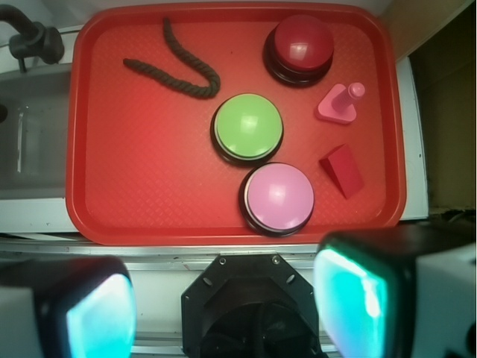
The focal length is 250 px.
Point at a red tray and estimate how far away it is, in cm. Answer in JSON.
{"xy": [149, 172], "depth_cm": 29.8}
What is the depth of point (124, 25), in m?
0.312
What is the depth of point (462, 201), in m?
0.266
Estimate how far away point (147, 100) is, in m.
0.306
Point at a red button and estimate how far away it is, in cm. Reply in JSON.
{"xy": [299, 42], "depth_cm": 27.9}
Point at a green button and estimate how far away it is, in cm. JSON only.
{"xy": [247, 127], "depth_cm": 26.9}
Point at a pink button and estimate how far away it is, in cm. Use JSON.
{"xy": [280, 196], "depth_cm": 26.4}
